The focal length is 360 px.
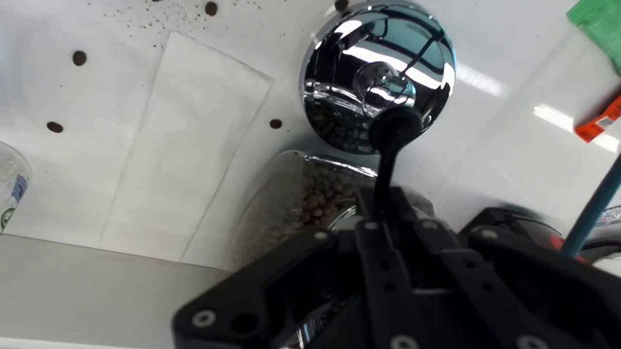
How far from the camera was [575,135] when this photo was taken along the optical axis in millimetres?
364

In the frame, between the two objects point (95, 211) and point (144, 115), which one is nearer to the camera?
point (144, 115)

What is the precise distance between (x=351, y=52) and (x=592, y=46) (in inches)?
8.48

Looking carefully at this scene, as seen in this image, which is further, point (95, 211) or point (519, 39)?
point (95, 211)

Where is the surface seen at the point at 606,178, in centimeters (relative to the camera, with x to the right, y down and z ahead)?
(16.6, 0.1, 20.2)

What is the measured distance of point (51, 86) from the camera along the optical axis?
0.266 metres

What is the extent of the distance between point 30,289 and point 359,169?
1.008ft

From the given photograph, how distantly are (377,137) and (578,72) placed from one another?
0.291 meters

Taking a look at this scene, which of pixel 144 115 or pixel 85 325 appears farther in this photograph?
pixel 85 325

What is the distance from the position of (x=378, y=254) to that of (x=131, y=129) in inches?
10.39

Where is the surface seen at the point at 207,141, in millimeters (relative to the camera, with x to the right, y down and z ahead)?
(-93, -30, 311)

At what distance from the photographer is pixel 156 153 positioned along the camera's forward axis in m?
0.311

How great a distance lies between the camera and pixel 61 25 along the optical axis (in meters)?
0.243

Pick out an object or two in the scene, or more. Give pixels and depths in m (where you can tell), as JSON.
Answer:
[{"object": "spoon", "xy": [396, 127], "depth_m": 0.135}, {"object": "napkin", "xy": [193, 140], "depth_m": 0.309}, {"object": "cable", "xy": [595, 208]}]

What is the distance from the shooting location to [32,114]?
277mm

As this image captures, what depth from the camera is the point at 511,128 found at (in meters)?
0.349

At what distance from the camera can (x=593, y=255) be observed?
44.1 cm

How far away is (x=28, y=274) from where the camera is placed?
32.4cm
